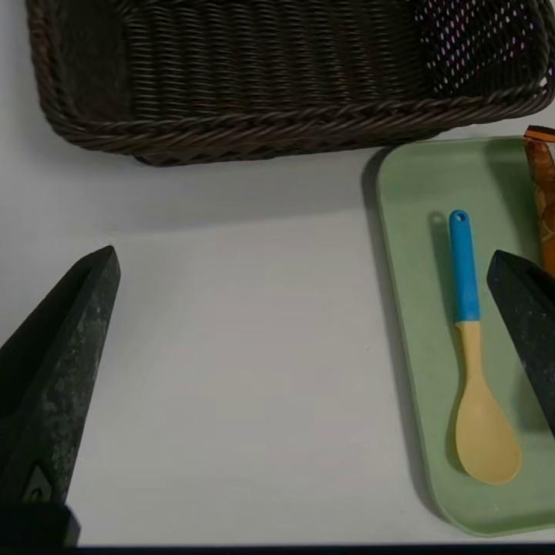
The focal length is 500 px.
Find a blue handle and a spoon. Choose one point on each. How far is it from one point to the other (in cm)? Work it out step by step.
Blue handle: pixel (462, 247), depth ~ 34.0 cm
Spoon: pixel (489, 453), depth ~ 31.5 cm
Difference across the image ~ 13.3 cm
Depth difference = 34.0 - 31.5 = 2.5 cm
Straight-line distance = sqrt(difference across the image**2 + depth difference**2) = sqrt(13.3**2 + 2.5**2) = 13.5 cm
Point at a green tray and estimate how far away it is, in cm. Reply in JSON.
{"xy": [441, 178], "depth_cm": 37.6}
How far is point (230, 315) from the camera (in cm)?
34.1
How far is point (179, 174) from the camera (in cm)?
36.7
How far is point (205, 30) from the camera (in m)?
0.387
